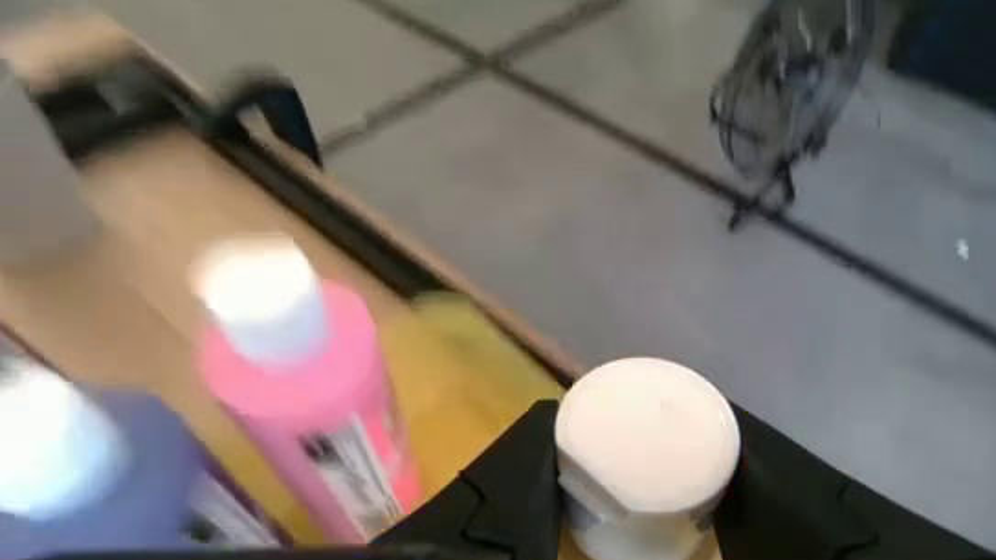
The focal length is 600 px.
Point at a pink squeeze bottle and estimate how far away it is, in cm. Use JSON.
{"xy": [290, 358], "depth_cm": 16.4}
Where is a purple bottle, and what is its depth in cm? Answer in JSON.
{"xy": [116, 485], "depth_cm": 14.2}
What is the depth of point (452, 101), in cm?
187.1
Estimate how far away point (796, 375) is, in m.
1.375
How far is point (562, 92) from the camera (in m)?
1.959
